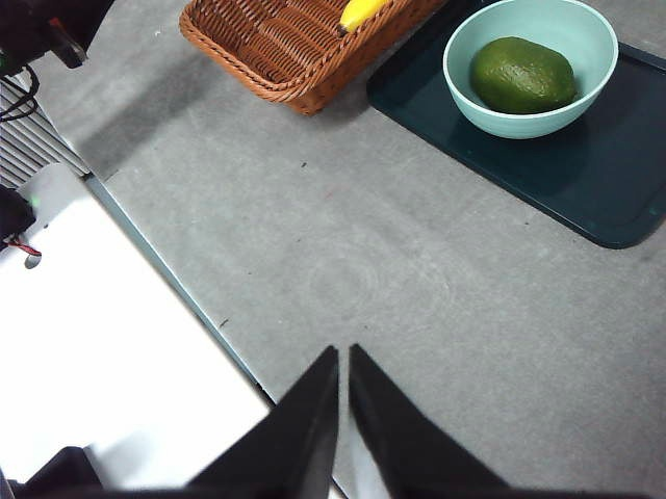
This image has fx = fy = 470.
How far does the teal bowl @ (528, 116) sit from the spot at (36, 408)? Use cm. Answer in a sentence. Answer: Taking depth into account, the spot at (36, 408) and the teal bowl @ (528, 116) are 44.8 cm apart.
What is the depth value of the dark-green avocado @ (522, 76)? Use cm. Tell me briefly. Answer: The dark-green avocado @ (522, 76) sits 34.5 cm from the camera.
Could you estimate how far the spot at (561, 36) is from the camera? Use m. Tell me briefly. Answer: The depth of the spot at (561, 36) is 0.372 m.
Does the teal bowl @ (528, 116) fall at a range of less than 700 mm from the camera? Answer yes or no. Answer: Yes
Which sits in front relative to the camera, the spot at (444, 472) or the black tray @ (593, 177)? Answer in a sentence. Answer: In this photo, of the spot at (444, 472) and the black tray @ (593, 177), the one closer to the camera is the spot at (444, 472).
